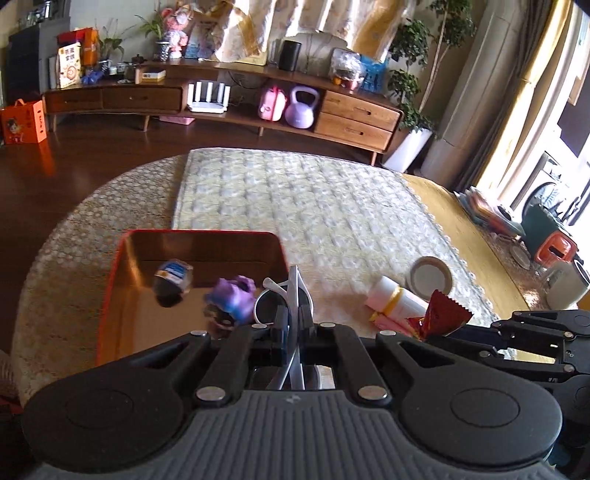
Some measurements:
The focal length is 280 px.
[request] Camera distance of the small purple toy at <234, 295>?
[reply] Approximately 251 mm.
[request] What's the depth to pixel <165, 287>?
[reply] Approximately 282 mm.
[request] In terms of distance from the camera, does pixel <437, 136> exceed pixel <193, 187>?
[reply] Yes.
[request] depth of pixel <381, 263>
[reply] Approximately 421 mm.
[request] how far is it pixel <399, 146> to the small purple toy at <234, 295>
[reply] Approximately 1795 mm.
[request] how about pixel <168, 277>, is it farther than 200 mm from the camera
[reply] Yes.
